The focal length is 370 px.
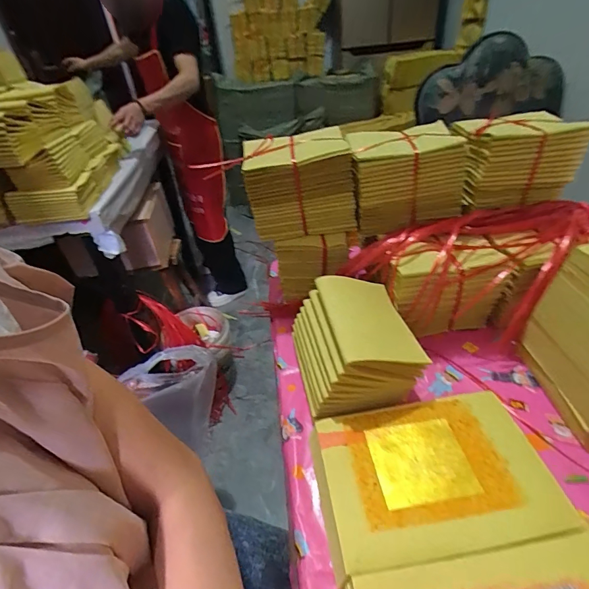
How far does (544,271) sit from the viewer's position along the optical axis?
522 millimetres

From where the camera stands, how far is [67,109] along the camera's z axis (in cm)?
103.1

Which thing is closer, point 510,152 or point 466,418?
point 466,418

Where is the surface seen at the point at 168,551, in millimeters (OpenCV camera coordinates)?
(-97, 197, 282)

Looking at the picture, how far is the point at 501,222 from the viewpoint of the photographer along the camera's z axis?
55.7 cm

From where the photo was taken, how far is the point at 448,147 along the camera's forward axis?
1.730 ft

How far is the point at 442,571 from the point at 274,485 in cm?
96.0

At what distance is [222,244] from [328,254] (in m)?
1.455

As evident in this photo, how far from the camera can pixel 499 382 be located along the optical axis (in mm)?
517

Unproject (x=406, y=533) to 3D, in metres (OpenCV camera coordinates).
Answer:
(0.106, 0.227, 0.351)

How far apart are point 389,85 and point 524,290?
2.091m

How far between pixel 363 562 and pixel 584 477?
0.271 meters

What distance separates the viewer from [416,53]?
220.6cm

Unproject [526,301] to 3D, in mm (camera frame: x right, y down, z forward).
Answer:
(337, 10, 535)

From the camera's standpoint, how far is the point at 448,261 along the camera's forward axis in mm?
521

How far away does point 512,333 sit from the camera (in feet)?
1.807

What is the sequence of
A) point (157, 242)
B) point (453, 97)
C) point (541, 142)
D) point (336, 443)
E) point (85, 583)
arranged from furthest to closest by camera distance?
point (157, 242) > point (453, 97) > point (541, 142) > point (336, 443) > point (85, 583)

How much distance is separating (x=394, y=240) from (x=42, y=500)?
1.675 feet

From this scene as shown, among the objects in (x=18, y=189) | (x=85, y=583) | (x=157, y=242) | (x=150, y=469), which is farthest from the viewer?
(x=157, y=242)

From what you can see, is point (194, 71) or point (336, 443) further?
point (194, 71)

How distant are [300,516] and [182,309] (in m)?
1.171

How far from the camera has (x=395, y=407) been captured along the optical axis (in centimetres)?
46.1

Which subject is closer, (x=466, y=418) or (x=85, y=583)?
(x=85, y=583)
